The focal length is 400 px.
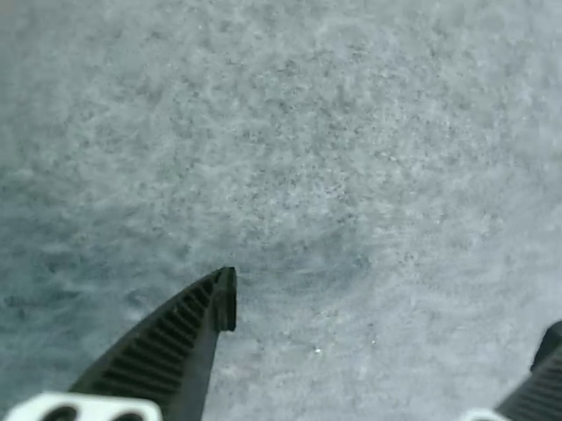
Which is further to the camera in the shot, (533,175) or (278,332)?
(533,175)

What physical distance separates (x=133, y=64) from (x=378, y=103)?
9.8cm

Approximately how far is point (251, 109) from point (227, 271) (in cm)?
6.7

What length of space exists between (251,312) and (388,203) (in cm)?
6.9

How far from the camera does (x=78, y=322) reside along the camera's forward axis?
0.131 metres

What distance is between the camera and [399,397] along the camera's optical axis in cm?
14.8

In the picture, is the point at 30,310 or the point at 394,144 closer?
the point at 30,310

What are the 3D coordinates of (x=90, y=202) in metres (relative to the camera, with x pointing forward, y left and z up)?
(0.137, 0.064, 0.002)

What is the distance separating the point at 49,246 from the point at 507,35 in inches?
8.43

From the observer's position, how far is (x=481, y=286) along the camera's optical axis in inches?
6.41

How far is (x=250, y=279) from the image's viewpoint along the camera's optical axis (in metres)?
0.144

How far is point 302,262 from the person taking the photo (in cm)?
14.9

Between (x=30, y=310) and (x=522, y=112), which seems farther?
(x=522, y=112)

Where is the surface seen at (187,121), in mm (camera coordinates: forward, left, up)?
(149, 33, 32)

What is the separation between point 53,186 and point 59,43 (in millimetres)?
53

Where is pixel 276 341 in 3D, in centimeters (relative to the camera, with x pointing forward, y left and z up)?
(14.2, 0.0, -4.8)

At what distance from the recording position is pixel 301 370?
14.2cm

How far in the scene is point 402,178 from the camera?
0.163 meters

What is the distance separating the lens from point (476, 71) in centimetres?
18.0

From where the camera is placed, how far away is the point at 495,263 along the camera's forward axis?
0.544 ft

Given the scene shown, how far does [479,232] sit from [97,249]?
5.85 inches
